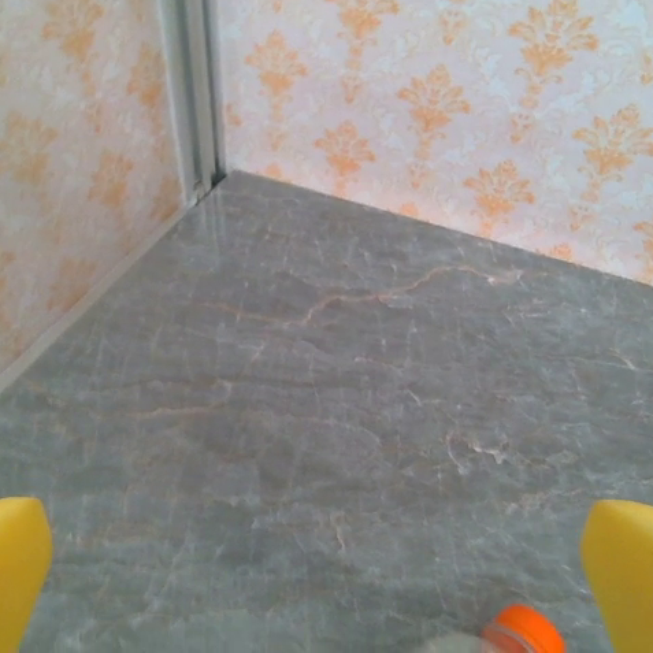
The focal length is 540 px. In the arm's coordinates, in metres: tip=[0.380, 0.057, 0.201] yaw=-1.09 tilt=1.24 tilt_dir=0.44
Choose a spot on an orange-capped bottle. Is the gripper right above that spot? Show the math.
Orange-capped bottle: at (520, 630)
Spot straight below the gripper: below the image
Error right in the image ≈ 0.100 m
Error up in the image ≈ 0.027 m
Image right, in the arm's axes = (cos(yaw), sin(yaw)) = (cos(-1.09), sin(-1.09)) = (0.462, -0.887)
Image up, in the arm's axes = (-sin(yaw), cos(yaw)) = (0.887, 0.462)
Move = error right × image right + error up × image up = 0.100 × (0.462, -0.887) + 0.027 × (0.887, 0.462) = (0.070, -0.076) m
New position = tip + move = (0.380, 0.057) + (0.070, -0.076) = (0.450, -0.019) m
Distance to move = √(0.070² + (-0.076)²) = 0.103 m
Lined up (within 0.02 m)? 0.103 ≥ 0.02, so no
